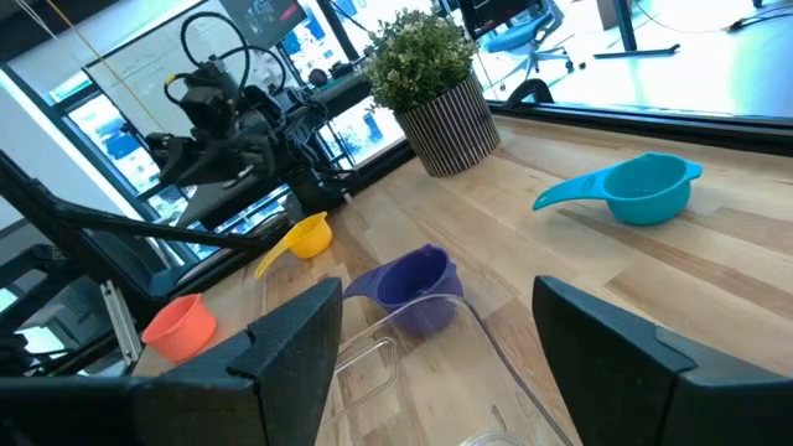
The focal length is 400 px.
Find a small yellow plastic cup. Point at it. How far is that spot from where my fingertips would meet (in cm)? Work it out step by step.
Where the fingertips would meet: pixel (443, 293), depth ~ 10.9 cm
Small yellow plastic cup: pixel (306, 239), depth ~ 59.6 cm
Forward = object depth - fingertip depth = 59.6 - 10.9 = 48.7 cm
Right of the fingertips ~ -15.5 cm
Down from the fingertips ~ 0.4 cm
Total distance = sqrt(forward**2 + right**2 + down**2) = sqrt(48.7**2 + (-15.5)**2 + 0.4**2) = 51.1 cm
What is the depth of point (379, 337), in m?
0.385
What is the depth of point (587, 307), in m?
0.083
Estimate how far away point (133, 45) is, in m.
2.239
